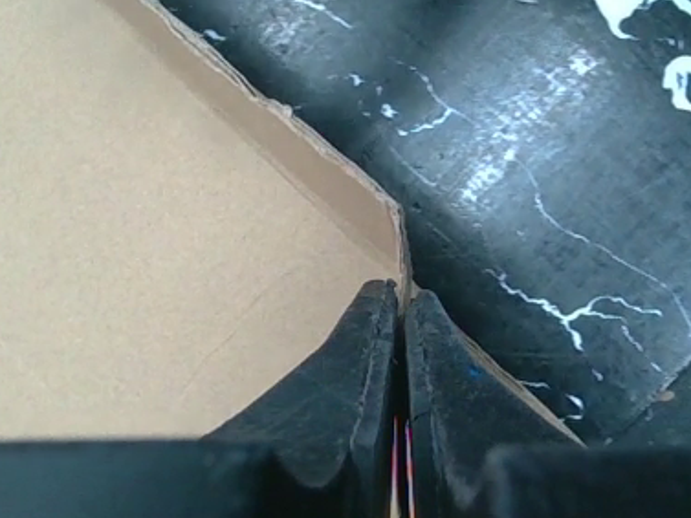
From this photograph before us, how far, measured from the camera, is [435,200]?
0.708 feet

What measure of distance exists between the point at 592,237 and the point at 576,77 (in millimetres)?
43

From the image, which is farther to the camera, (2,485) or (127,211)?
(127,211)

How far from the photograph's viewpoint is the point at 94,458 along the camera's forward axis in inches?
1.38

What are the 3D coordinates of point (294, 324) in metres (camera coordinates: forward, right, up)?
(0.219, -0.013, -0.018)

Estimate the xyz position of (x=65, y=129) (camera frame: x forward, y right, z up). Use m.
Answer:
(0.243, -0.083, 0.039)

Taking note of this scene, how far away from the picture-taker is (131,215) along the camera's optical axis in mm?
236

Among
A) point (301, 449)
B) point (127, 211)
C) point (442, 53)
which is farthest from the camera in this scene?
point (127, 211)

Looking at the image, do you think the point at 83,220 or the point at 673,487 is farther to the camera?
the point at 83,220

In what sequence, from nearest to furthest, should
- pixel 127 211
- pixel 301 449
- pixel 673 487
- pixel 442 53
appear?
pixel 673 487
pixel 301 449
pixel 442 53
pixel 127 211

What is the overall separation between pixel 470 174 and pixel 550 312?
43mm

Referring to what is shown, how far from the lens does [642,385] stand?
198 millimetres

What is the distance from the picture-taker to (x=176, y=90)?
0.231 meters

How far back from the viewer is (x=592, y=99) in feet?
0.667

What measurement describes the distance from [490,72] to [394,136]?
32 millimetres

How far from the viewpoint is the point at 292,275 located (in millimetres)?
219

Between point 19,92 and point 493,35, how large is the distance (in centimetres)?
14.6

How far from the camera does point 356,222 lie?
0.213m

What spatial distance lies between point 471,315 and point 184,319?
81mm

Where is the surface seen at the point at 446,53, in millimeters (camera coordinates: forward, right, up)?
(216, 28, 57)

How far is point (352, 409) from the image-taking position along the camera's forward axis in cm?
9.1

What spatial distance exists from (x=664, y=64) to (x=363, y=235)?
0.091m

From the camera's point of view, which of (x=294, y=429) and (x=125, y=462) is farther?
(x=294, y=429)
